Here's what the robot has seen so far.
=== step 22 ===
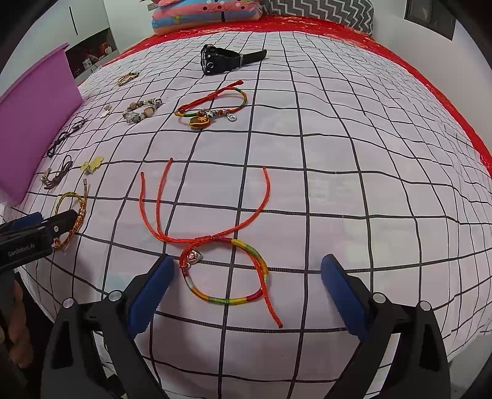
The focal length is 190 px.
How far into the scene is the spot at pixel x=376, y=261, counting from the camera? 10.1 cm.
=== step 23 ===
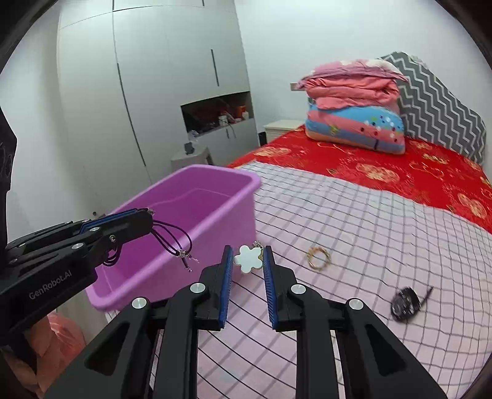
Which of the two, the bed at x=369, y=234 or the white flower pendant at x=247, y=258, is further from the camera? The bed.
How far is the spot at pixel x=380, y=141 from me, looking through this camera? 78.2 cm.
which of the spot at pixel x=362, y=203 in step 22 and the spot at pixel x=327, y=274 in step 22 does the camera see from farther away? The spot at pixel x=362, y=203 in step 22.
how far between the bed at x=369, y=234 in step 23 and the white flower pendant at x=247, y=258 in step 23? 44.7 cm.
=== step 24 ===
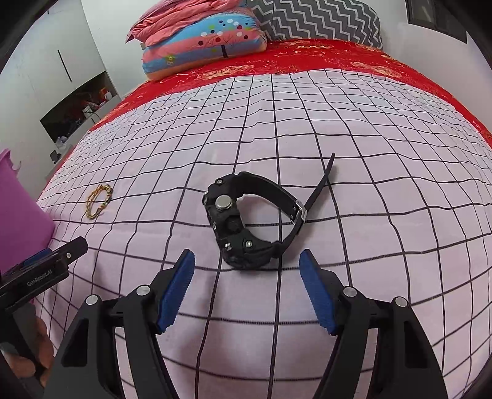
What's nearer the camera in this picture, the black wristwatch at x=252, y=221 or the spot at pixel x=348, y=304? The spot at pixel x=348, y=304.
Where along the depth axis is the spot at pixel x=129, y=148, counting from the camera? 28.5 cm.
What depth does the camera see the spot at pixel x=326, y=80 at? 32.2 cm.
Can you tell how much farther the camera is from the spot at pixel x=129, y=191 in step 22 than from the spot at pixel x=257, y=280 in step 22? 3.1 cm.
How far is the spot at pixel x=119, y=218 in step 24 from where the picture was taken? 18.1 cm.
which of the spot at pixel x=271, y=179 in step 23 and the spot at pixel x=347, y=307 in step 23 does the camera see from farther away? The spot at pixel x=271, y=179 in step 23.
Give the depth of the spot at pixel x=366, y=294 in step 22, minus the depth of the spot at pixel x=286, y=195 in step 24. -6.5 cm.
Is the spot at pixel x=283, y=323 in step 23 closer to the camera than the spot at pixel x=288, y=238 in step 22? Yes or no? Yes.
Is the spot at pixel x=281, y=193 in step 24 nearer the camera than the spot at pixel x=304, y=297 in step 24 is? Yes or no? No.
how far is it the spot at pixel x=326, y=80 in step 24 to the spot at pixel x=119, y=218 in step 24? 46.3 cm.
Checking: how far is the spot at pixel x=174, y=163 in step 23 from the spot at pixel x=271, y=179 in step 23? 97.2 cm.
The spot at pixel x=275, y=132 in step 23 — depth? 176.2 cm.
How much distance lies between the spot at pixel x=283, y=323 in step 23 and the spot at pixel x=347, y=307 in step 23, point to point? 2.7 cm.
